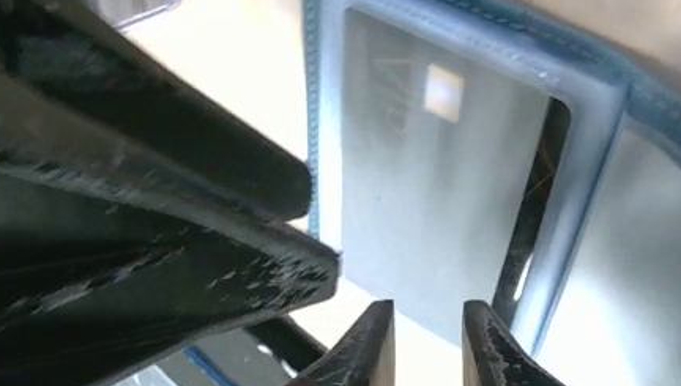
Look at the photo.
Need to know if the point at x=292, y=81 is further from the camera than the point at x=246, y=174. Return JSON.
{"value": true}
what is distance of the point at x=358, y=328 to the camera
(Unit: inches) Roughly is fine. Return JSON.
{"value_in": 5}
Tell me if the point at x=68, y=37 is farther away than the point at x=368, y=96. Return JSON.
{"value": false}
Is the point at x=22, y=98 in excess of 2 inches from the lens? Return JSON.
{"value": true}
what is distance of the point at x=528, y=292 to the camera
(Unit: inches) Roughly is fine. Return JSON.
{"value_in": 6}
Measure the straight-line distance from the point at x=358, y=328 to the point at x=68, y=37. (Unit: inches) Roughly is fine. Return JSON.
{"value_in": 3}
